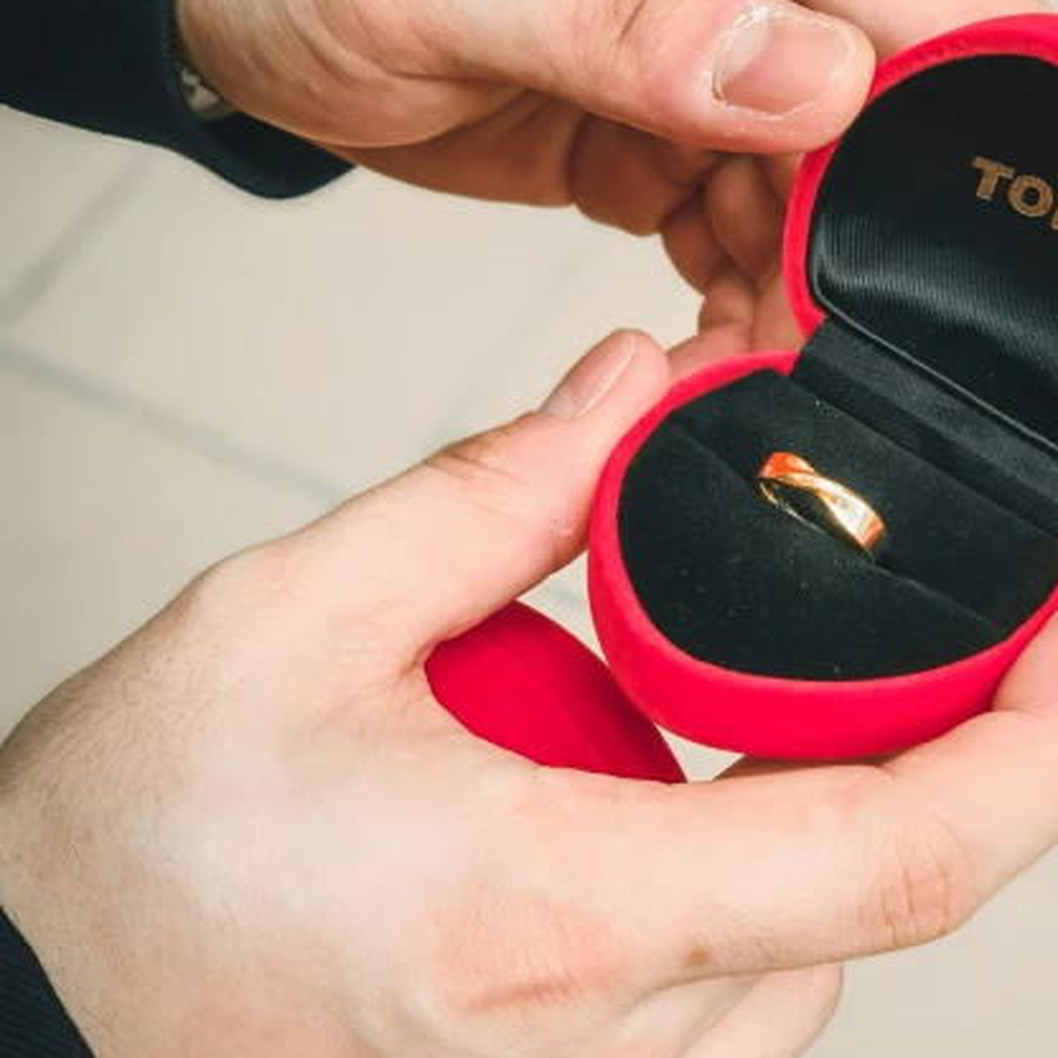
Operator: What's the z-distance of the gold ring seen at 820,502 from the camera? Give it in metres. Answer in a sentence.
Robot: From the lens, the gold ring seen at 820,502 is about 0.347 meters away.
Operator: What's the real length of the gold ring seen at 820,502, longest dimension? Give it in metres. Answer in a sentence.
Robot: In real life, the gold ring seen at 820,502 is about 0.019 meters long.
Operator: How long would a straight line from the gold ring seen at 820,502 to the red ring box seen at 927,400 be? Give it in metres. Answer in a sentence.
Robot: The gold ring seen at 820,502 and the red ring box seen at 927,400 sit about 0.026 meters from each other.
